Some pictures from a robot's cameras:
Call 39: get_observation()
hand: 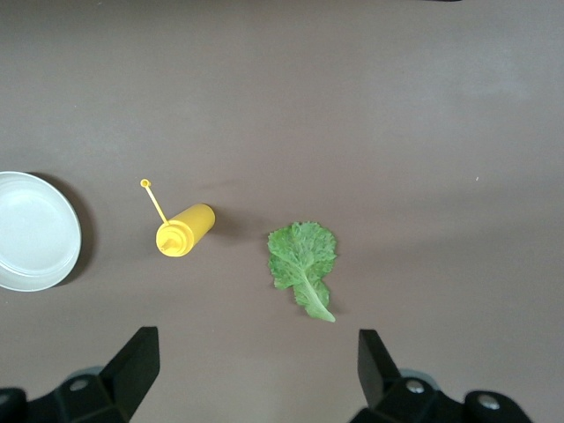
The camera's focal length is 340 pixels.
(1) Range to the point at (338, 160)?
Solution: 54.3 centimeters
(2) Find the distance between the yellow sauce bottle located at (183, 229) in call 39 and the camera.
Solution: 41.9 centimeters
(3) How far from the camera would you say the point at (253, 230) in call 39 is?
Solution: 56.5 centimeters
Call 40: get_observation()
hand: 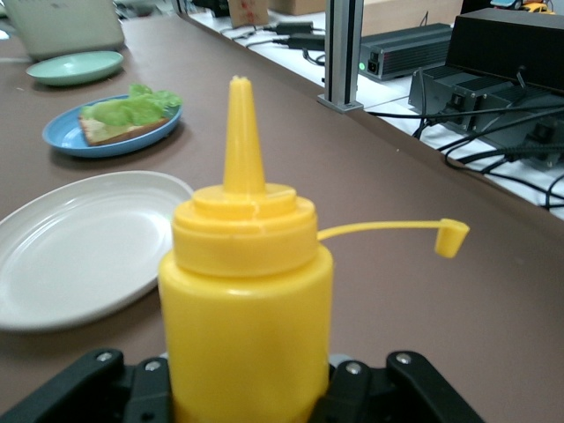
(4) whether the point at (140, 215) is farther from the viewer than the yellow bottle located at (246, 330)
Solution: yep
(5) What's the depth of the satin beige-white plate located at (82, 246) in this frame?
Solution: 32.1 centimeters
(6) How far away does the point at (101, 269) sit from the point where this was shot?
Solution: 29.6 centimeters
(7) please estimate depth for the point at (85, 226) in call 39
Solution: 56.5 centimeters
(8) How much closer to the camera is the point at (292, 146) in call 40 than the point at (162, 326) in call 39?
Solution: 13.1 centimeters
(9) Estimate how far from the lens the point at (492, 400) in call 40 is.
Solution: 20.4 centimeters
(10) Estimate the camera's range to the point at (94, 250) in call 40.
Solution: 31.5 centimeters
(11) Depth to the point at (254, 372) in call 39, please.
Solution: 61.1 centimeters
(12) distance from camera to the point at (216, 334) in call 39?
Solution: 59.8 centimeters
